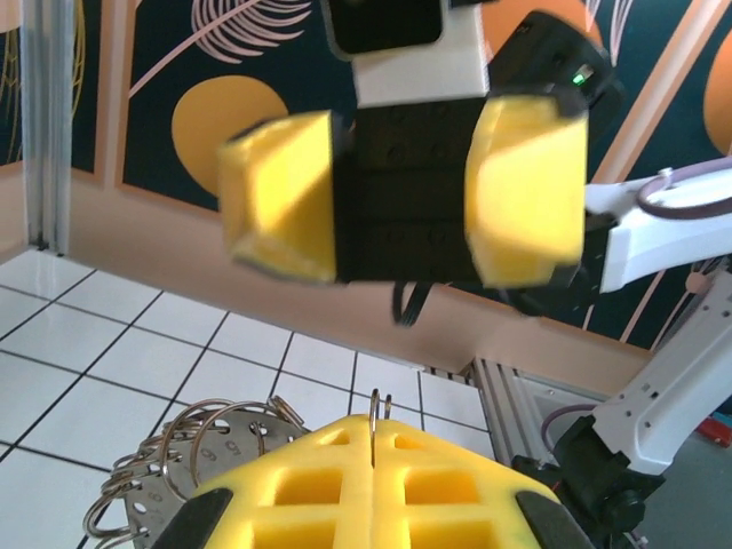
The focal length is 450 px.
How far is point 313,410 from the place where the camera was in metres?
0.557

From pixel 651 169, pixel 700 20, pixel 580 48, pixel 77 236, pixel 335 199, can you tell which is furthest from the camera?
pixel 77 236

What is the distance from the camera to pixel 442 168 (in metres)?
0.167

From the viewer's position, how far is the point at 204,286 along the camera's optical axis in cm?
74.9

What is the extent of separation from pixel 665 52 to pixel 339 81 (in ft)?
1.375

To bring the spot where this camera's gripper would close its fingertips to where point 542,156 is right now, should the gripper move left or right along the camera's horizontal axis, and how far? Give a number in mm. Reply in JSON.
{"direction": "right", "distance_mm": 38}

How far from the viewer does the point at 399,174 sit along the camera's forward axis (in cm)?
17.2

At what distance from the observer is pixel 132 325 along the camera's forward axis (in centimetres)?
58.2

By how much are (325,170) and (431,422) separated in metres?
0.522

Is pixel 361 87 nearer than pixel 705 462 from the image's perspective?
Yes

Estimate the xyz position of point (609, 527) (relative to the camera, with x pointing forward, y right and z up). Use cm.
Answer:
(42.9, 23.5, -24.0)

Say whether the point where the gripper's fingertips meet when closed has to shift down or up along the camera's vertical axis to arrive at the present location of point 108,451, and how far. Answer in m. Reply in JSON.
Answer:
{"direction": "down", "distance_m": 0.131}

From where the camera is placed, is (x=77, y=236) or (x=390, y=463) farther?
(x=77, y=236)

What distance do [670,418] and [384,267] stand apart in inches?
14.61

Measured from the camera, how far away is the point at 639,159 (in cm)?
63.1

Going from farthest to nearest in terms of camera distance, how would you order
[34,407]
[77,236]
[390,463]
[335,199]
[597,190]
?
[77,236] → [34,407] → [597,190] → [335,199] → [390,463]

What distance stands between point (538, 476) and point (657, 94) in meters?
0.517

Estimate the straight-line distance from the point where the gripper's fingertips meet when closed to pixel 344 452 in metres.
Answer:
0.019

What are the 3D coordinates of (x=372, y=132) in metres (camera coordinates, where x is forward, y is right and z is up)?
(0.171, 0.003, 0.055)

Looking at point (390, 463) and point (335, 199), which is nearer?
point (390, 463)

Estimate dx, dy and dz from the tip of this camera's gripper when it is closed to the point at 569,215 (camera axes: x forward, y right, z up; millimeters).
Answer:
(10, 46, 48)

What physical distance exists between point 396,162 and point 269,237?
0.074m

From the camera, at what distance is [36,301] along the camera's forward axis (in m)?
0.562

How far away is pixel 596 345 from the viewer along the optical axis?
0.764 metres

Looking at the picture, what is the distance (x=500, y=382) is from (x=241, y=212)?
70.4cm

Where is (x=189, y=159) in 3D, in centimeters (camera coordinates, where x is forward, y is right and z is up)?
(66.3, -25.7, 17.3)

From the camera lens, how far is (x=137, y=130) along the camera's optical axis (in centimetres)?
64.8
